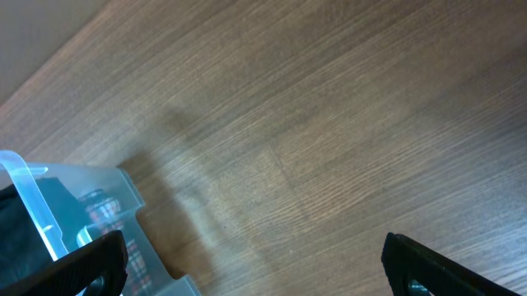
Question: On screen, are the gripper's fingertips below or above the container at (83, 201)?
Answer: below

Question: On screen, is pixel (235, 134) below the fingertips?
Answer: no

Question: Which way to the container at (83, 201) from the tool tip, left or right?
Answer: left

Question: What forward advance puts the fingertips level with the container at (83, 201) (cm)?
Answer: 16.7

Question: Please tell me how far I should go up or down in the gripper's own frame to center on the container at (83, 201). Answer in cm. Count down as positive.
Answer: 10.5

